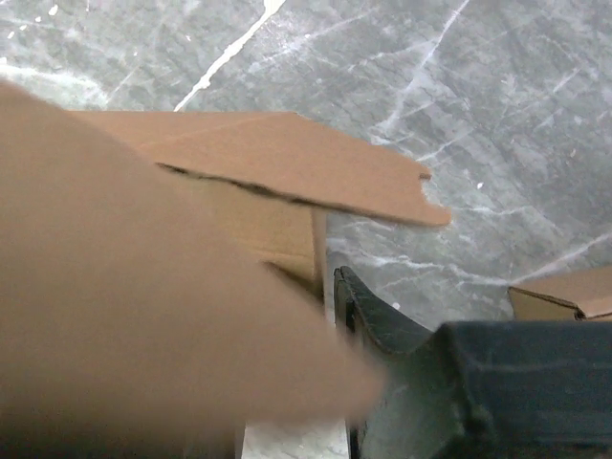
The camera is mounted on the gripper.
The gap from the gripper tips to the box at (579,295) is around four inches.
